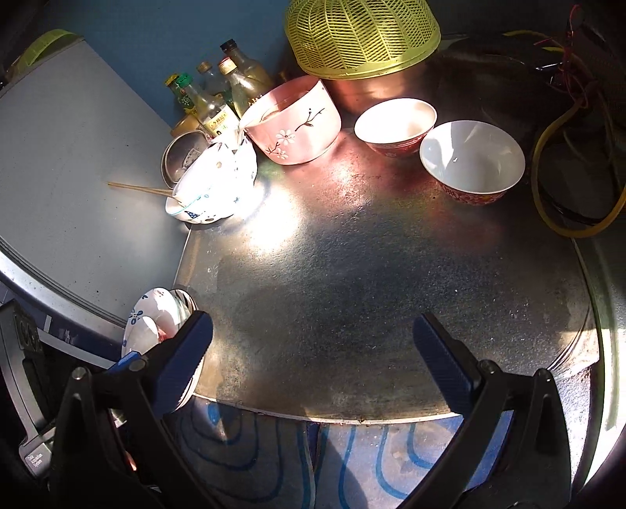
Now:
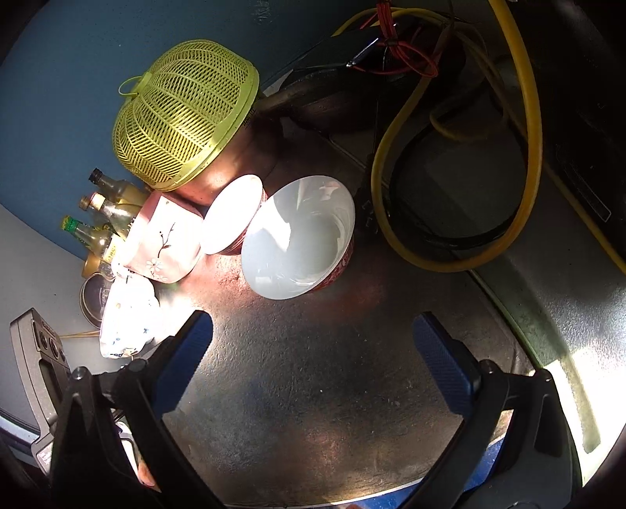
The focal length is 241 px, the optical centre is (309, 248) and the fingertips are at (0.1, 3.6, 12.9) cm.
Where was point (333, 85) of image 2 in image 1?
[514, 73]
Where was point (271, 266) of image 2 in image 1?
[435, 170]
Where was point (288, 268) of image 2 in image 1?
[446, 179]
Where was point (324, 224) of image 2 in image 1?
[482, 162]
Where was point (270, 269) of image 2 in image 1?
[434, 172]
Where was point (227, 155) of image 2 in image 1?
[400, 76]
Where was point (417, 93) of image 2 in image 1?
[570, 112]
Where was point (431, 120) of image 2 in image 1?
[564, 135]
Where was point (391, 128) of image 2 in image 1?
[552, 126]
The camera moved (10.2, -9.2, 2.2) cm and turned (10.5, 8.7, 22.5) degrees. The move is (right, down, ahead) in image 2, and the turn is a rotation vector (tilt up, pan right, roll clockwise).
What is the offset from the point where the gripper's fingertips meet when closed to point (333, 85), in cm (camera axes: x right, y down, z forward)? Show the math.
Same point in image 1: (514, 73)
Lens distortion: too large to triangulate
Depth ≈ 18.1 cm
Right of the camera ≈ 2.2 cm
Down from the camera ≈ -14.7 cm
From the fingertips = (right, down, depth) - fingertips = (2.2, -14.7, 18.1) - (0.1, 3.6, 12.9) = (2.1, -18.3, 5.2) cm
Would the fingertips close on that exact spot? no
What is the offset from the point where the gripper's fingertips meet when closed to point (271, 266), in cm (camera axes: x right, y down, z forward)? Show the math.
Same point in image 1: (435, 170)
Lens distortion: too large to triangulate
Depth ≈ 22.0 cm
Right of the camera = (x - centre x) * depth / focal length = (271 - 309) * 22.0 / 241 = -3.5 cm
Down from the camera = (y - centre y) * depth / focal length = (266 - 248) * 22.0 / 241 = 1.6 cm
From the fingertips = (right, down, depth) - fingertips = (-3.5, 1.6, 22.0) - (0.1, 3.6, 12.9) = (-3.6, -2.0, 9.1) cm
Would the fingertips close on that exact spot? no
